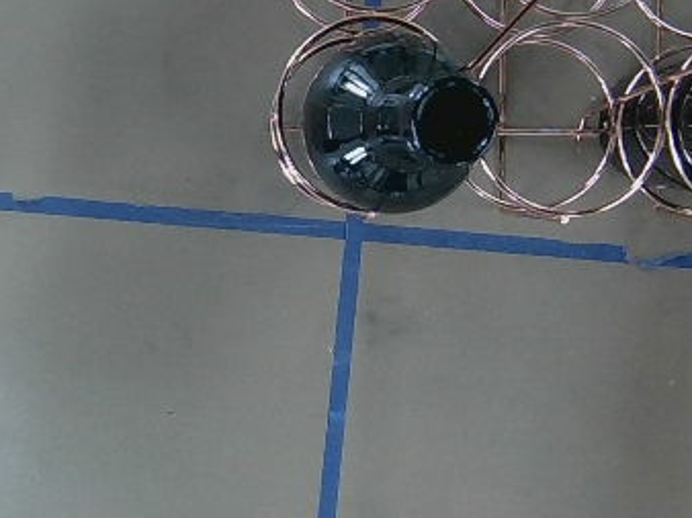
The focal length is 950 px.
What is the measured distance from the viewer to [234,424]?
1.737 ft

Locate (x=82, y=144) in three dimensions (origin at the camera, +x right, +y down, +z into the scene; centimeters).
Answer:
(-14.5, -6.3, 50.9)

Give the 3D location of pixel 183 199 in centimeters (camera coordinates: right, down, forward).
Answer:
(-9.0, -3.3, 51.7)

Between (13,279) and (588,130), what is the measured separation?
1.076ft

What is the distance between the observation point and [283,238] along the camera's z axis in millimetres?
525

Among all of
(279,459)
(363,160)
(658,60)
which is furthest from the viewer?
(279,459)

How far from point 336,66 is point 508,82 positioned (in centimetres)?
18.6

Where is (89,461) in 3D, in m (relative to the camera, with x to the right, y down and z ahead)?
(-0.142, 0.112, 0.522)

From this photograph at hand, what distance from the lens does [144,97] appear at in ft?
1.675

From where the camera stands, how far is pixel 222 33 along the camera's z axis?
0.512 meters

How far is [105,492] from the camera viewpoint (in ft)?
1.721

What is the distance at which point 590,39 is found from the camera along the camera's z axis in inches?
21.00

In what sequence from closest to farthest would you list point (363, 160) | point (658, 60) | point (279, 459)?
point (363, 160)
point (658, 60)
point (279, 459)

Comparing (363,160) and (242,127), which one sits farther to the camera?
(242,127)

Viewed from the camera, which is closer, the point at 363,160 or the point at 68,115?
the point at 363,160

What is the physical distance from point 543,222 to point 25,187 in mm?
288

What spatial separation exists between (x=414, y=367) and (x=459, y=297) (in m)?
0.046

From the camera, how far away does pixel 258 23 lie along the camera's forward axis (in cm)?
51.4

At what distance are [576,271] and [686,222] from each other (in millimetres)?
69

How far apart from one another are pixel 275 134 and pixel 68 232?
13.1 centimetres

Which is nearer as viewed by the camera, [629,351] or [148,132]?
[148,132]

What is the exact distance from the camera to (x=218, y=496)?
1.743 ft

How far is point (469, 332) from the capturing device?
0.539 metres
